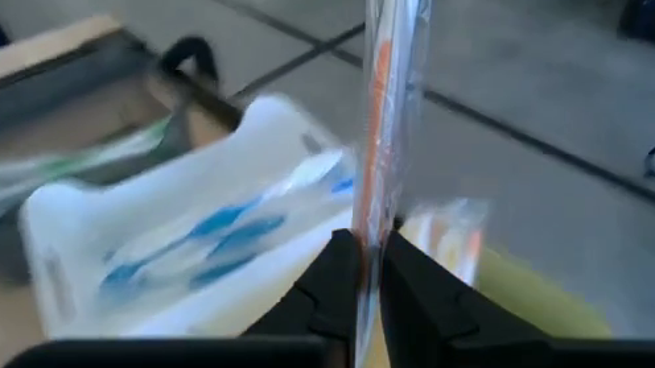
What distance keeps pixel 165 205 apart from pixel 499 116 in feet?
5.532

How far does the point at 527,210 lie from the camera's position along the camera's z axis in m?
1.420

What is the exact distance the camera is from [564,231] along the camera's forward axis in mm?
1357

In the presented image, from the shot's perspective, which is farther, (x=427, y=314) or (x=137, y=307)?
(x=137, y=307)

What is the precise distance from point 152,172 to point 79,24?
1.389 ft

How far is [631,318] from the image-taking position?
45.34 inches

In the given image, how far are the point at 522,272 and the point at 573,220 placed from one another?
1332mm

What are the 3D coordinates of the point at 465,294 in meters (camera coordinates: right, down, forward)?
(0.023, 0.019, 0.073)

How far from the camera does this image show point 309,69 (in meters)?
2.053

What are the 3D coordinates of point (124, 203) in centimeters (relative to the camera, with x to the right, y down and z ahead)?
(-14.9, 1.5, 31.5)

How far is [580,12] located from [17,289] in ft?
9.336

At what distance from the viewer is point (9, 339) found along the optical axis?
0.294 meters

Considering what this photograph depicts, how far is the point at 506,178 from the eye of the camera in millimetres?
1522

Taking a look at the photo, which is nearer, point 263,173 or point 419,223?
point 419,223

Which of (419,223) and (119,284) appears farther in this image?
(119,284)

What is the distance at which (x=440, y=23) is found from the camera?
7.691ft

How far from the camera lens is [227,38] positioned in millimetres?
2279

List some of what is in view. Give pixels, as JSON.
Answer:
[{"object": "wrapped orange toothbrush", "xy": [386, 89]}]
